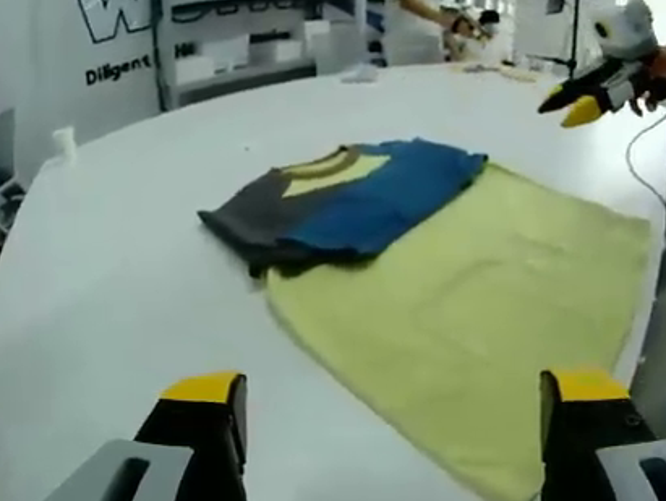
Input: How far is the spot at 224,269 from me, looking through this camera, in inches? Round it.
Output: Depth: 12 in.
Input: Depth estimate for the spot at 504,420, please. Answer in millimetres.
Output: It's about 163 mm away.
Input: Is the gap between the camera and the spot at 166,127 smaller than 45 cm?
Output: no
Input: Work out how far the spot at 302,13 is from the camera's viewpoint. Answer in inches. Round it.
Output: 102 in from the camera.
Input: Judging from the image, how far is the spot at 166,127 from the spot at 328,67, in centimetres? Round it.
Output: Approximately 178 cm.
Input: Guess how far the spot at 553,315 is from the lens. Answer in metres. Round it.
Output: The depth is 0.22 m.
